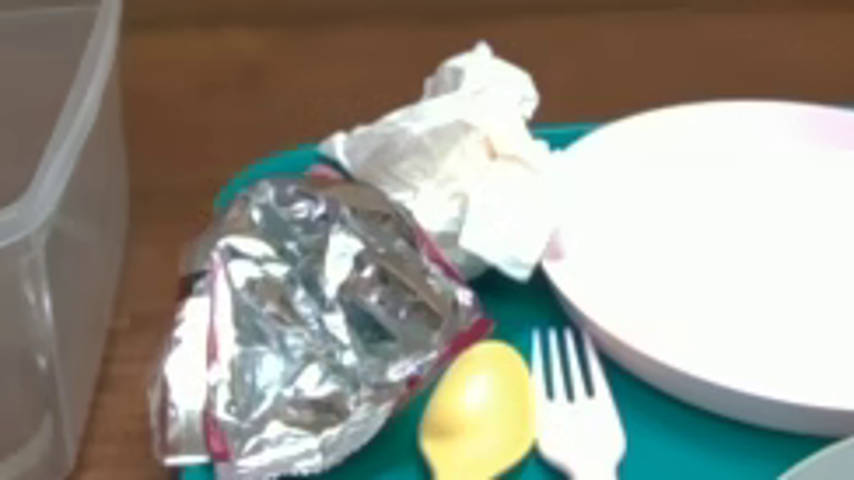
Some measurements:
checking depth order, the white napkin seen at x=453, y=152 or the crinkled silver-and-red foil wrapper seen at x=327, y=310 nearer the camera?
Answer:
the crinkled silver-and-red foil wrapper
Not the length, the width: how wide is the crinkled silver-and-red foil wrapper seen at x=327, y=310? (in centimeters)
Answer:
9.6 centimeters
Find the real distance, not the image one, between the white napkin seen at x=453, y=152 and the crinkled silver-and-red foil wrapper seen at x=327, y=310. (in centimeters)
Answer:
8.1 centimeters
